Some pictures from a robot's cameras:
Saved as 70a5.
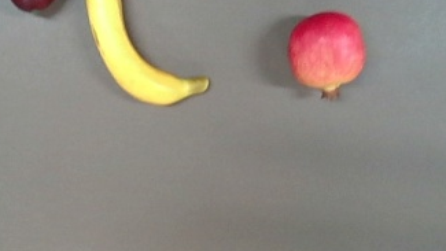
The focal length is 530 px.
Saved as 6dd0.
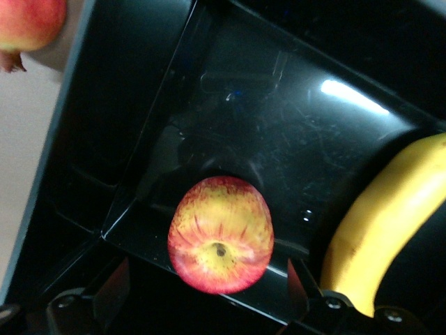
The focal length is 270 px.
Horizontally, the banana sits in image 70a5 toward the left.
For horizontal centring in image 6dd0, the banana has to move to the left.
